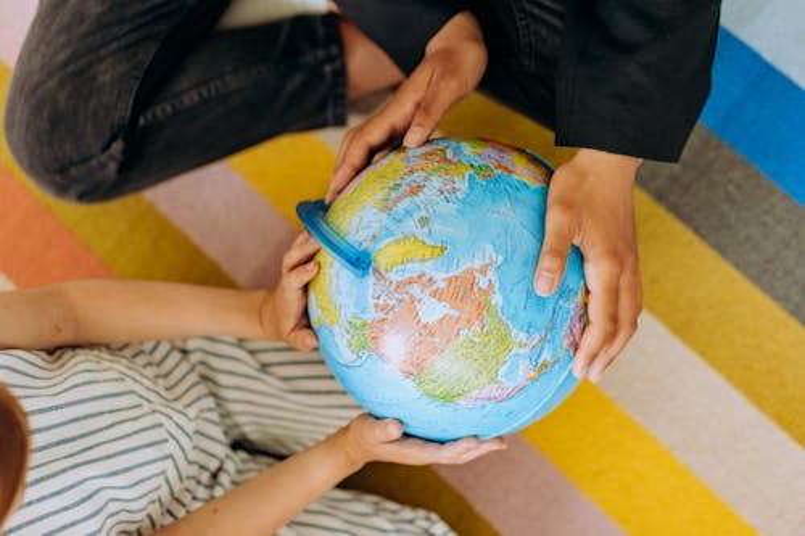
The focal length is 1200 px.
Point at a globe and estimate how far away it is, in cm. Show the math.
Pixel: (446, 290)
Opposite edges: (404, 152), (488, 435)
Apparent size = √((488 - 404)² + (435 - 152)²) = 295 px
Real size ≈ 24.5 cm
Depth = focal length · real size / apparent size = 1200 · 24.5 / 295 = 99.7 cm
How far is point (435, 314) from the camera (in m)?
0.97
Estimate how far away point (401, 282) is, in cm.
97.8
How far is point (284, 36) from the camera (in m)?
1.32
